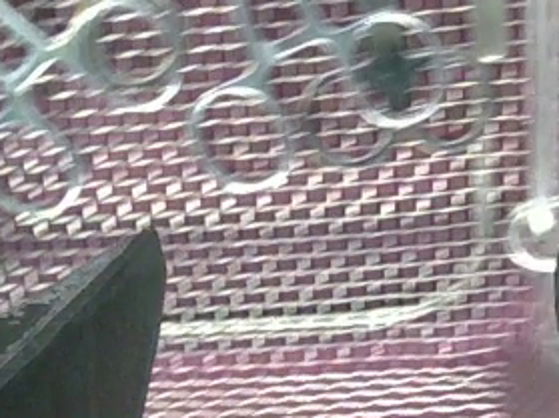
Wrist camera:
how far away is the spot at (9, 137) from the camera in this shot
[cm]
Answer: 25.2
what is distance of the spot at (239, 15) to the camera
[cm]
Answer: 23.6
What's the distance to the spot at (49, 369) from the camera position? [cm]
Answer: 10.0
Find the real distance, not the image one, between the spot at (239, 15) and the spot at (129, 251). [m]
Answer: 0.117
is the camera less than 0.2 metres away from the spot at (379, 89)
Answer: no
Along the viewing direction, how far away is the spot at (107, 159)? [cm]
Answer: 25.1
